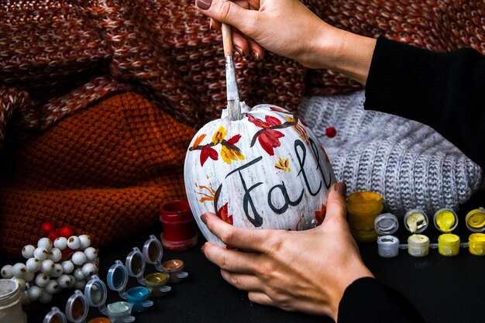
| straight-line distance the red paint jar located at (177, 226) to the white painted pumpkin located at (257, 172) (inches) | 6 |
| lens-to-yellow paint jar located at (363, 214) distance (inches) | 34 |
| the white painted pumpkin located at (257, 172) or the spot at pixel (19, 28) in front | white painted pumpkin located at (257, 172) |
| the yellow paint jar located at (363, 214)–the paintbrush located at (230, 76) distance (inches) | 8 |
